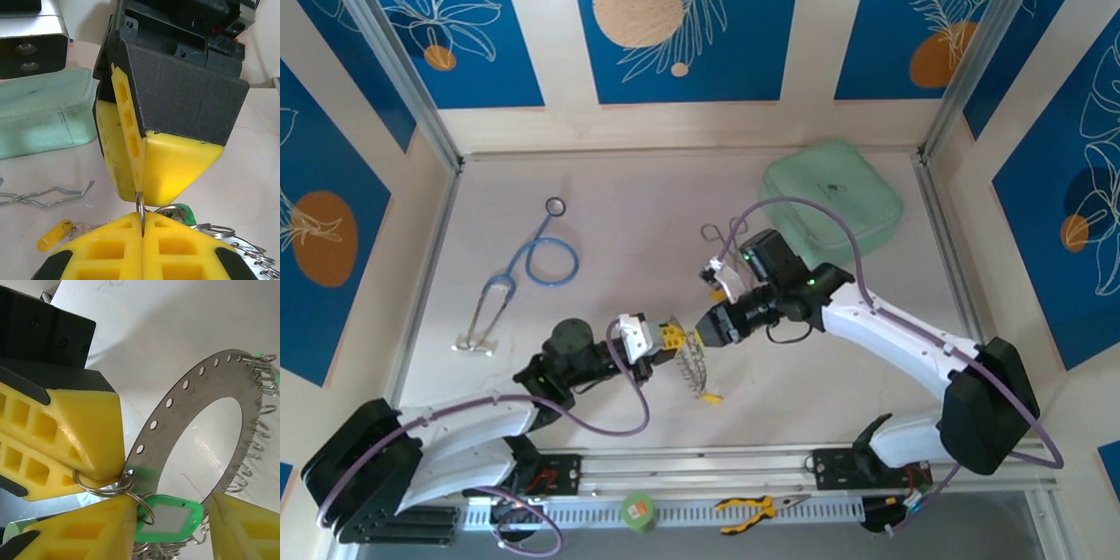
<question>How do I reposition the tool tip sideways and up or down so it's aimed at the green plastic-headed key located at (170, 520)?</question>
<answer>Needs 0.0 inches to the left and 0.8 inches down to point at the green plastic-headed key located at (170, 520).</answer>
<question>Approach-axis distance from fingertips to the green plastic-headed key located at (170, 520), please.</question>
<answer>Approximately 0.4 inches.</answer>
